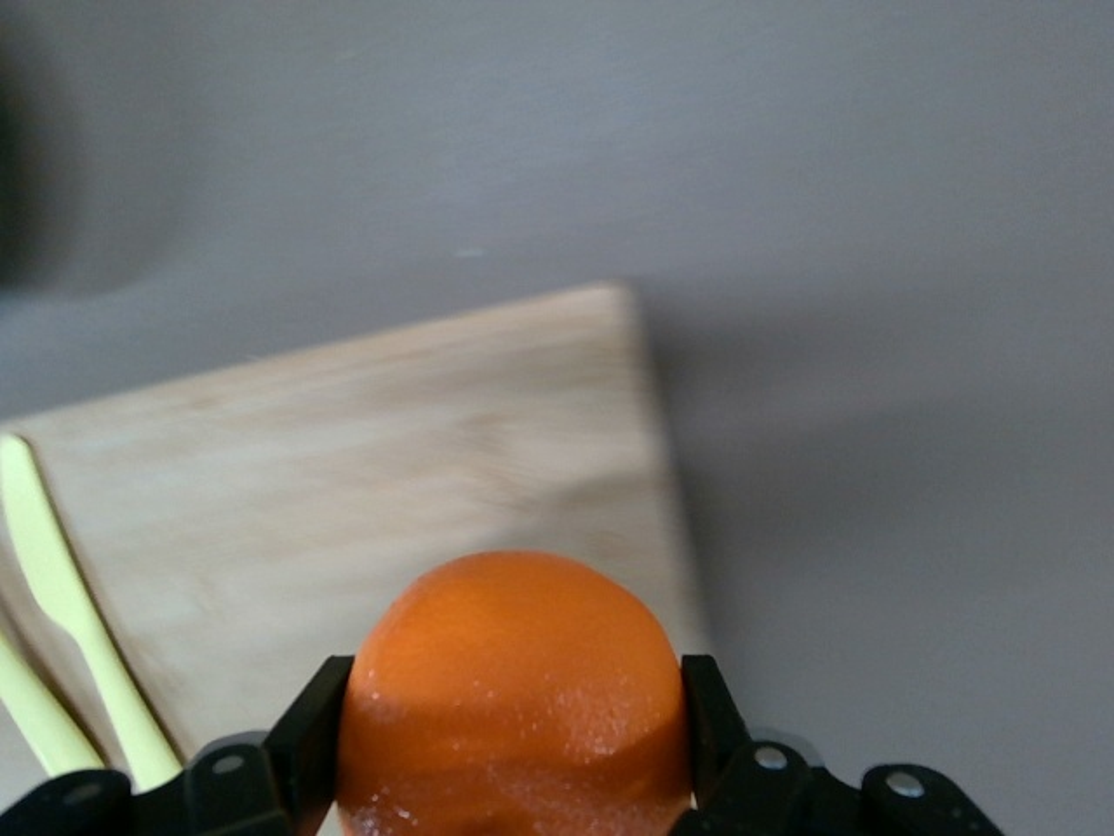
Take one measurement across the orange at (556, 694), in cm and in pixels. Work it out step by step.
Actual size ≈ 6.7 cm
Edge pixels: (347, 694), (683, 694)
Size in pixels = 683 - 347 = 336 px
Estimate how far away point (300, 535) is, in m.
0.247
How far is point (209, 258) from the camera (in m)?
0.235
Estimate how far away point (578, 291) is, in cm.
21.8
